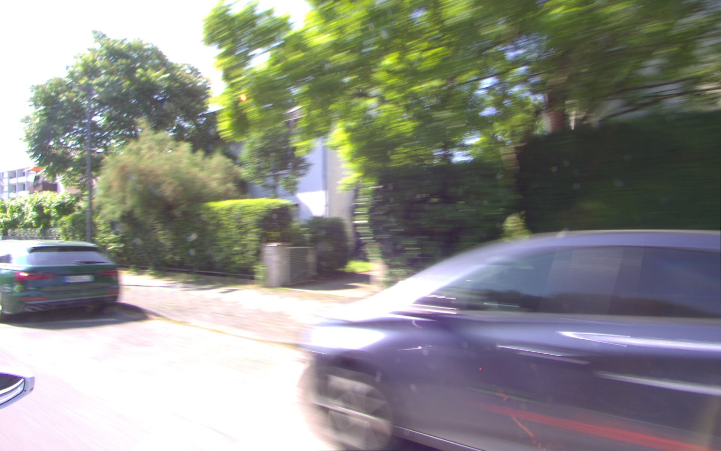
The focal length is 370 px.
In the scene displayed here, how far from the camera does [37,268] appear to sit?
6.42m

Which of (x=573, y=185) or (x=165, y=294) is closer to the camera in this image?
(x=573, y=185)

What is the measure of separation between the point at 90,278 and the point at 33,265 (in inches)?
34.1

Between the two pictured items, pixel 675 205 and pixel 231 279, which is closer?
pixel 675 205

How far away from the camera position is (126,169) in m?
10.7

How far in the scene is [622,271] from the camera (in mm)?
1951

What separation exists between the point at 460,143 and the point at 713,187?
155 inches

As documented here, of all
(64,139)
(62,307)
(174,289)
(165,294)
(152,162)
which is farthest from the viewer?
(64,139)

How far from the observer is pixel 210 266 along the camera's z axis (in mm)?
12055

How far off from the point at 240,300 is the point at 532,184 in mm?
6359

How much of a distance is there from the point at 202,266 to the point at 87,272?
4.76 m

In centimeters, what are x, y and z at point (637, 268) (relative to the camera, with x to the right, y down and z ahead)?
(150, 19, 201)

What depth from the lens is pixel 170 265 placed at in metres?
13.0

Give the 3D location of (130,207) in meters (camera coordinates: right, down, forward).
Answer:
(-7.93, -0.83, 12.72)

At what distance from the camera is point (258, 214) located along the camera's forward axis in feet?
33.2

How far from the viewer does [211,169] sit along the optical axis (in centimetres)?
1443

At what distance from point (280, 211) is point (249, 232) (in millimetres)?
1035

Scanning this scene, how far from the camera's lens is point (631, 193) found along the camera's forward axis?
18.3ft

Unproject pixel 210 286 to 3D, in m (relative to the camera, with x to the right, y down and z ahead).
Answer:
(-4.06, 1.41, 9.94)

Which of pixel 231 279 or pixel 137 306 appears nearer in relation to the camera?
pixel 137 306

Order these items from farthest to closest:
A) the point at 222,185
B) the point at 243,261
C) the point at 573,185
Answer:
the point at 222,185
the point at 243,261
the point at 573,185

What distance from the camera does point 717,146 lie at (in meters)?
5.10

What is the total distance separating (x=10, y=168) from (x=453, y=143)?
10015 centimetres
